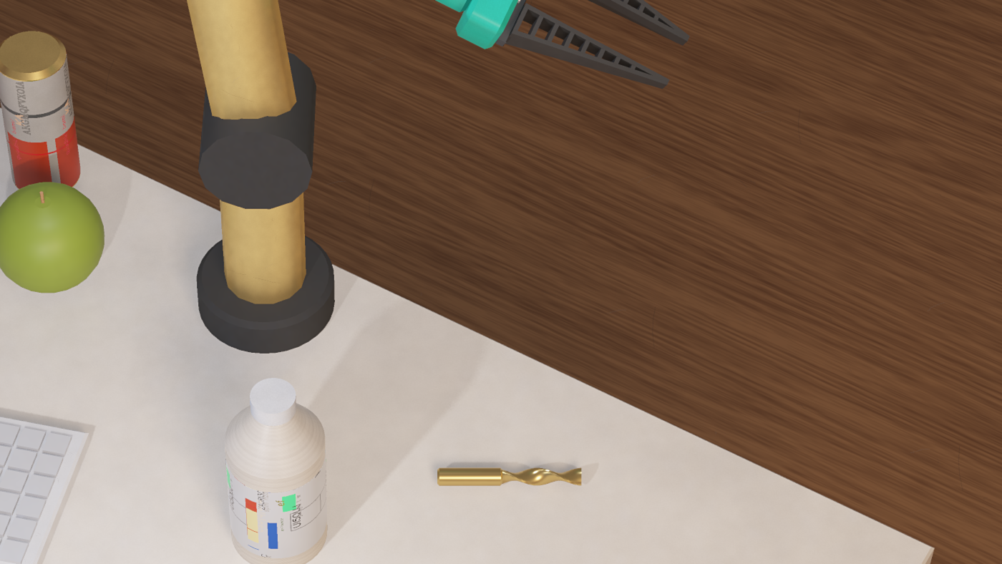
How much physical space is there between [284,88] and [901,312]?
145.5cm

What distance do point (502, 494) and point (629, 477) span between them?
9.3cm

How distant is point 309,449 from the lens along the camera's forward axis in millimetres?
1713

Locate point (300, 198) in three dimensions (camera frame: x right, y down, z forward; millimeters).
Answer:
(-143, -59, 1844)

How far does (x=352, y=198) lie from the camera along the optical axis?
3148 mm

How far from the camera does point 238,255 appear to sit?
186.5cm

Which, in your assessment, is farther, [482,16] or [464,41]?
[464,41]

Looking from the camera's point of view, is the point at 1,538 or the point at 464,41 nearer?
the point at 1,538

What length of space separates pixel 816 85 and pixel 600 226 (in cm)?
37.9

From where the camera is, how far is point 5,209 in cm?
190.6

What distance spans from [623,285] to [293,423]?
4.589 feet

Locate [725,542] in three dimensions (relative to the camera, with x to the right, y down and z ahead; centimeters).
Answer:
(15.7, 18.3, 181.4)

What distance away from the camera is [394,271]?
3.072 meters

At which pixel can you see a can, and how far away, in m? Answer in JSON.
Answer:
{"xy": [38, 110], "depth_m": 1.932}

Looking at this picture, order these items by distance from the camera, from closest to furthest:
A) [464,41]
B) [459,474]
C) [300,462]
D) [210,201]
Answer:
[300,462], [459,474], [210,201], [464,41]

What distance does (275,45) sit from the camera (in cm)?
172.3

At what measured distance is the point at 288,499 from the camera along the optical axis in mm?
1725

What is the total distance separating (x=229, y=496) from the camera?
5.768 feet
